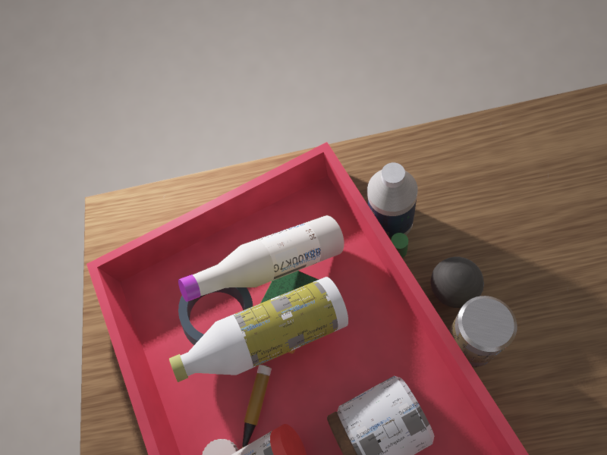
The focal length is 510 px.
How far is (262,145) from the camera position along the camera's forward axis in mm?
1942

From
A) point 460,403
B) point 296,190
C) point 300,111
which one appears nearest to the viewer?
point 460,403

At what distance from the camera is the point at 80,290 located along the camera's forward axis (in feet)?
5.900

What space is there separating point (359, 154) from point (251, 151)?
44.99 inches

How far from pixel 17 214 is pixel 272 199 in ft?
5.136

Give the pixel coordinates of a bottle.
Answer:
[268, 258]

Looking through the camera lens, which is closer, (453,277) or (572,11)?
(453,277)

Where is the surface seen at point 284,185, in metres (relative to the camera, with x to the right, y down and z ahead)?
(-0.029, -0.066, 0.797)

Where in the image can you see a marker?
(256, 402)

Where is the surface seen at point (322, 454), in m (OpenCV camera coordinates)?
(0.025, 0.297, 0.666)

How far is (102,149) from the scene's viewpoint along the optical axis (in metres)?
2.038

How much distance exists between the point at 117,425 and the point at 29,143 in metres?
1.750

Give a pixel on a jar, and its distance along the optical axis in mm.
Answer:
(382, 422), 589 mm

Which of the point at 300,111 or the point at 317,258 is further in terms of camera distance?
the point at 300,111

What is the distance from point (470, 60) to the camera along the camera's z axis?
1970 mm

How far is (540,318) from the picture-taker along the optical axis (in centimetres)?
70.1

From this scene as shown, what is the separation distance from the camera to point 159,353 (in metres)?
0.751

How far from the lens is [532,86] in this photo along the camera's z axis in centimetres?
188.5

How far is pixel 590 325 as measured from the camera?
2.257 ft

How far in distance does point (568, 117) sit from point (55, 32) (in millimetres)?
2307
